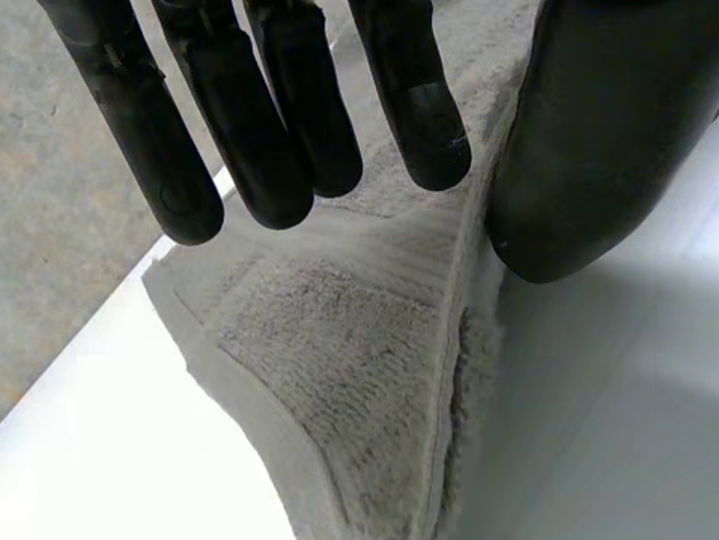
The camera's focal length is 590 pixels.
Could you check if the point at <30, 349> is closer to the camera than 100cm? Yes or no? Yes.
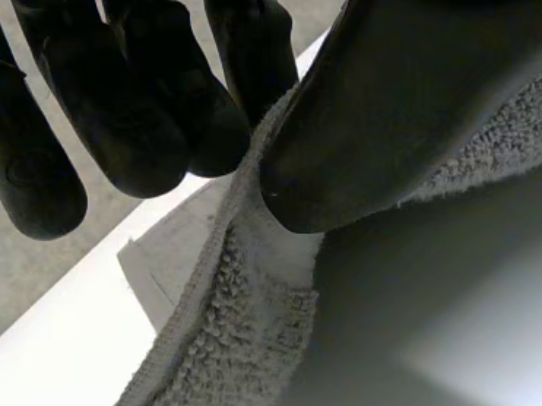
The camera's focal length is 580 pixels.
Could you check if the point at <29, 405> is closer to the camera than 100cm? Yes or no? Yes.
